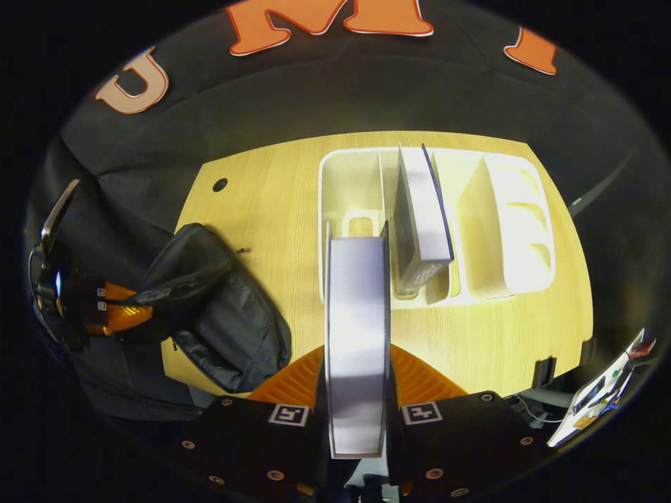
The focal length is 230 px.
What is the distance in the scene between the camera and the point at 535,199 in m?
0.23

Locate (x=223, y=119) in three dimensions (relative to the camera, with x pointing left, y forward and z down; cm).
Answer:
(30.5, 44.2, -39.8)

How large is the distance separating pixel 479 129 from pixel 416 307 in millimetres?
563

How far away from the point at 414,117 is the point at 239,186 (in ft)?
1.69

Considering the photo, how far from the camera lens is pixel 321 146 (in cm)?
56.8

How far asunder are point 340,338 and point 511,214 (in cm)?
30.3

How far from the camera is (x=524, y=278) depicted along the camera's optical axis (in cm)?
22.6

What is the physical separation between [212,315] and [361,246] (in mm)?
452

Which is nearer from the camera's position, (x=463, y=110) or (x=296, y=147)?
(x=463, y=110)

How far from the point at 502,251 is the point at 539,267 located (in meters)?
0.08

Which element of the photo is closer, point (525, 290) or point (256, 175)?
point (525, 290)

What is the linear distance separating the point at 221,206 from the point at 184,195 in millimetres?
408

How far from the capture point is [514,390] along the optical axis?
0.840 ft

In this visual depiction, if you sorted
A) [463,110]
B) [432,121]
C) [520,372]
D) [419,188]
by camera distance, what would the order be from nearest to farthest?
[419,188] < [520,372] < [463,110] < [432,121]

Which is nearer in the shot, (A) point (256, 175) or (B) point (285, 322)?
(B) point (285, 322)

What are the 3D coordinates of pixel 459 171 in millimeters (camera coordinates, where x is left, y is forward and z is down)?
(-200, 307, -152)

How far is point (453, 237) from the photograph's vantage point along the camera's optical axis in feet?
1.31

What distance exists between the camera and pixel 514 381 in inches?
10.44

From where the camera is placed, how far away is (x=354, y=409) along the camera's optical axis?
0.09 metres

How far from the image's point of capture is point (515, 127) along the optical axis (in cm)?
36.6

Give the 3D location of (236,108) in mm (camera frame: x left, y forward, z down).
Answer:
(254, 410, -402)

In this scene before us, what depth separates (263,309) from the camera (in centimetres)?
38.8

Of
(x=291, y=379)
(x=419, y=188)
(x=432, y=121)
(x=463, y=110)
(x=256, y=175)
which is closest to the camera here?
(x=291, y=379)
